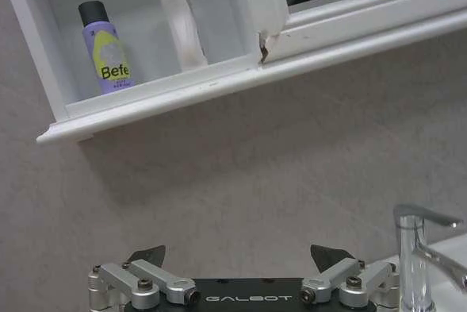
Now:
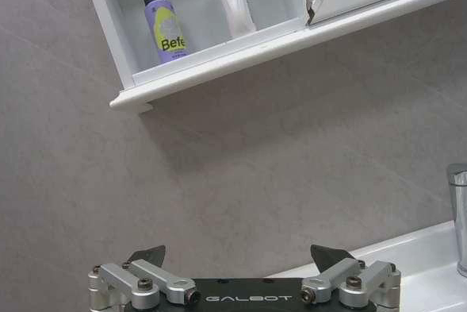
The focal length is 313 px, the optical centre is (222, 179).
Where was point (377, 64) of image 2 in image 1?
[331, 101]
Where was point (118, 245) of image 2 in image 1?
[52, 285]
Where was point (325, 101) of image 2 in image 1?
[279, 135]
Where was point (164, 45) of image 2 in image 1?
[104, 73]
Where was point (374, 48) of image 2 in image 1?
[328, 84]
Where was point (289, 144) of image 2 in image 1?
[242, 179]
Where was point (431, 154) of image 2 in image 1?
[380, 191]
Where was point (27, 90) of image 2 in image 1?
out of view
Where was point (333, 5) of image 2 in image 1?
[287, 45]
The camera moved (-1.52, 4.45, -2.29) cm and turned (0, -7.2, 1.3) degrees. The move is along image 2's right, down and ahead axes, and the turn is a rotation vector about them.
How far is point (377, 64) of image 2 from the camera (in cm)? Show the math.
Same point in image 1: (331, 101)
Lens distortion: small
Corrected for the turn = (331, 101) rotated by (0, 7.2, -1.3) degrees = (375, 94)
Disparity in y = 94 - 64 = 30 px
Pixels from centre = 94 - 179 = -85 px
Depth = (focal length × move down - pixels from centre × move ahead) / disparity = (313 × 4.45 - (-85) × (-2.29)) / 30 = (1392.85 - 194.65) / 30 = 1198.2 / 30 = 39.9 cm
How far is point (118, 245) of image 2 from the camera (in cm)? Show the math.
Same point in image 1: (52, 285)
Lens distortion: small
Corrected for the turn = (52, 285) rotated by (0, 7.2, -1.3) degrees = (102, 282)
Disparity in y = 282 - 245 = 37 px
Pixels from centre = 282 - 179 = 103 px
Depth = (focal length × move down - pixels from centre × move ahead) / disparity = (313 × 4.45 - 103 × (-2.29)) / 37 = (1392.85 - (-235.87)) / 37 = 1628.72 / 37 = 44.0 cm
